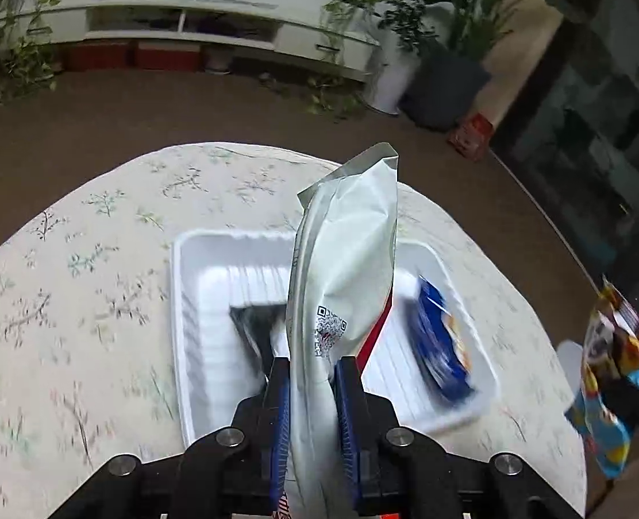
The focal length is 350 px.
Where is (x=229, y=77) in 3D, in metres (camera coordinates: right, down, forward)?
(-0.538, -1.115, 1.903)

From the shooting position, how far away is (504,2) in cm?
171.2

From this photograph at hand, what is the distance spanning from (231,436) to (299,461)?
1.38 inches

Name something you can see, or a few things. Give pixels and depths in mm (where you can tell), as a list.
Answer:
- black packet (253, 327)
- flowered cloth (38, 313): 219 mm
- blue packet (440, 353): 301 mm
- white tray (187, 324): 246 mm
- tall white snack pouch (345, 278): 129 mm

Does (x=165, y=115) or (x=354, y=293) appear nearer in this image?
(x=354, y=293)

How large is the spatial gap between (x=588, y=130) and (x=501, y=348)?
2.598 metres

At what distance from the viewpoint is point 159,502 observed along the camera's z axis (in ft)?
0.187

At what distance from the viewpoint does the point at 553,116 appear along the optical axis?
2149 millimetres

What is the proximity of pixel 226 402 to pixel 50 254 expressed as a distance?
21.2 cm

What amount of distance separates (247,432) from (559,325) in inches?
72.29

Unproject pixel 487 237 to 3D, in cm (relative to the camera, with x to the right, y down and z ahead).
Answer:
(85.6, -12.1, 166.4)

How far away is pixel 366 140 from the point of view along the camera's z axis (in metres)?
1.837

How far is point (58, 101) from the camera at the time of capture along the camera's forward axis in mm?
1286

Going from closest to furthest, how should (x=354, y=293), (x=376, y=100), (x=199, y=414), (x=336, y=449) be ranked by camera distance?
(x=336, y=449), (x=354, y=293), (x=199, y=414), (x=376, y=100)

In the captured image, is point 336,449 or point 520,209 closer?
point 336,449

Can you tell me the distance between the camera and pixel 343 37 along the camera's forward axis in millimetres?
1876

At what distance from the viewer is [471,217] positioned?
1729 millimetres

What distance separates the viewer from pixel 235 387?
24.8 centimetres
